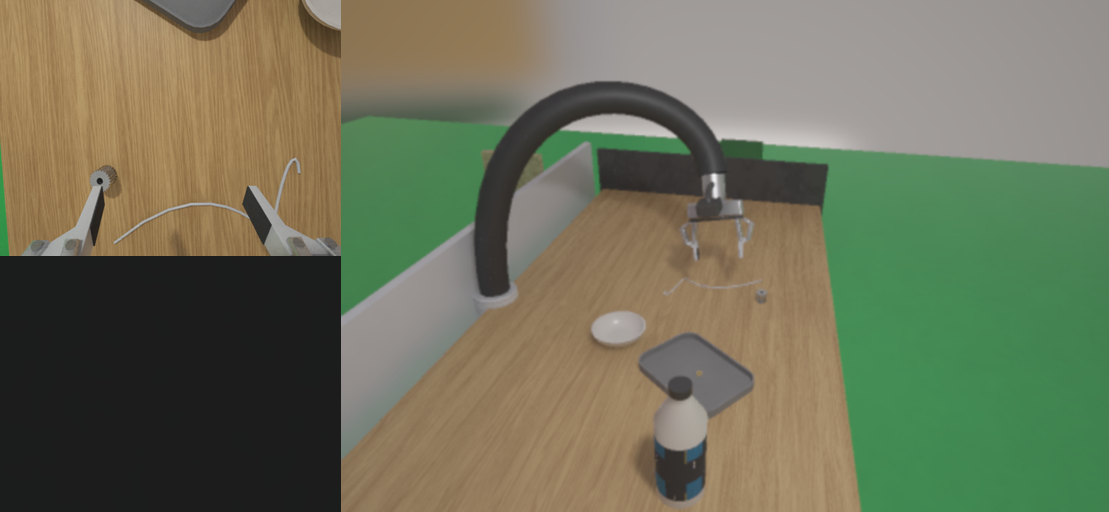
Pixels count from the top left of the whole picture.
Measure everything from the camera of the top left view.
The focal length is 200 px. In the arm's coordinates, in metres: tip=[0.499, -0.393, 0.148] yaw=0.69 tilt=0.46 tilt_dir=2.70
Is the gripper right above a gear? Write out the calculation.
Gear: at (105, 175)
Spot straight below the gripper: (181, 155)
Gap right in the picture ≈ -0.087 m
Gap up in the picture ≈ -0.023 m
Picture right, in the arm's axes = (cos(yaw), sin(yaw)) = (cos(0.69), sin(0.69)) = (0.771, 0.637)
Picture up, in the arm's axes = (-sin(yaw), cos(yaw)) = (-0.637, 0.771)
Move = gap right × picture right + gap up × picture up = -0.087 × (0.771, 0.637) + (-0.023) × (-0.637, 0.771) = (-0.052, -0.073) m
Target = tip + move = (0.499, -0.393) + (-0.052, -0.073) = (0.447, -0.466) m
Distance to move = √((-0.052)² + (-0.073)²) = 0.090 m
Lined up (within 0.02 m)? 0.090 ≥ 0.02, so no
